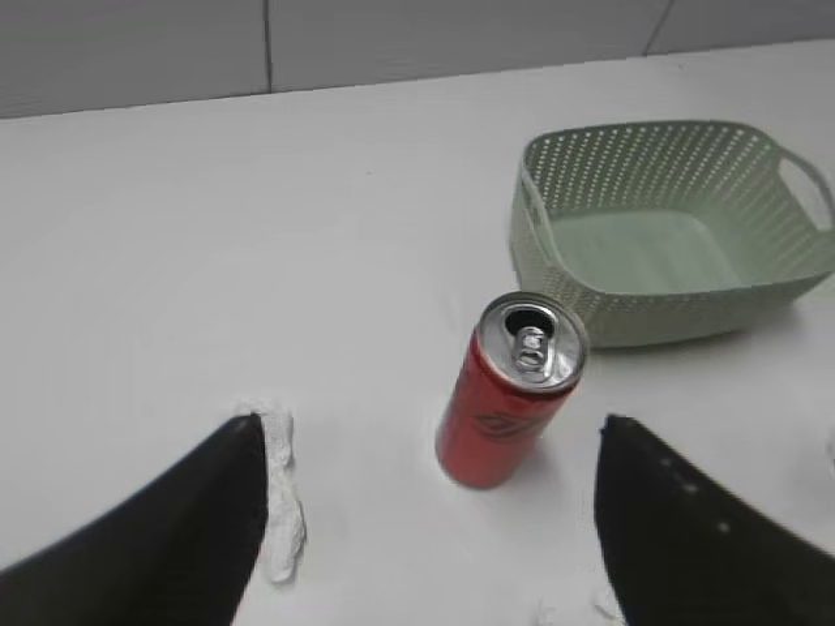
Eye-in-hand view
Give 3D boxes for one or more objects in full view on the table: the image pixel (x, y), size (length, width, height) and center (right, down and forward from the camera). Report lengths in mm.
red soda can: [526, 355], [53, 50, 141], [45, 53, 354] mm

